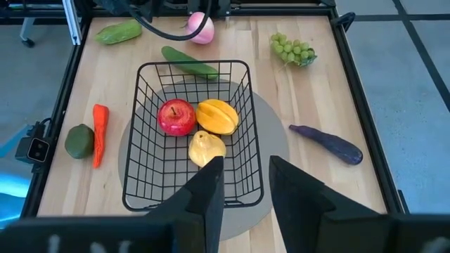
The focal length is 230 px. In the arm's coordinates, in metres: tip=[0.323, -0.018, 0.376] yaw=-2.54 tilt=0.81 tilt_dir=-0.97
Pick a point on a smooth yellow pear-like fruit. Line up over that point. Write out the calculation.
Smooth yellow pear-like fruit: at (207, 145)
Spot straight below the gripper: (228, 217)
Gap right in the picture ~ -0.044 m
Gap up in the picture ~ 0.131 m
Picture right, in the arm's axes = (cos(yaw), sin(yaw)) = (cos(-2.54), sin(-2.54)) = (-0.824, -0.566)
Picture up, in the arm's axes = (-sin(yaw), cos(yaw)) = (0.566, -0.824)
Move = gap right * picture right + gap up * picture up = -0.044 * (-0.824, -0.566) + 0.131 * (0.566, -0.824) = (0.110, -0.083) m
New position = tip + move = (0.323, -0.018) + (0.110, -0.083) = (0.433, -0.101) m
Distance to move = sqrt(0.110**2 + (-0.083)**2) = 0.138 m
Lined up to begin with (within 0.02 m)? 0.138 >= 0.02, so no
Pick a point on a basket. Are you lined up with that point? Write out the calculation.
Basket: at (159, 169)
Spot straight below the gripper: (228, 217)
Gap right in the picture ~ -0.150 m
Gap up in the picture ~ 0.097 m
Picture right, in the arm's axes = (cos(yaw), sin(yaw)) = (cos(-2.54), sin(-2.54)) = (-0.824, -0.566)
Picture up, in the arm's axes = (-sin(yaw), cos(yaw)) = (0.566, -0.824)
Move = gap right * picture right + gap up * picture up = -0.150 * (-0.824, -0.566) + 0.097 * (0.566, -0.824) = (0.179, 0.005) m
New position = tip + move = (0.323, -0.018) + (0.179, 0.005) = (0.502, -0.013) m
Distance to move = sqrt(0.179**2 + 0.005**2) = 0.179 m
Lined up (within 0.02 m)? 0.179 >= 0.02, so no
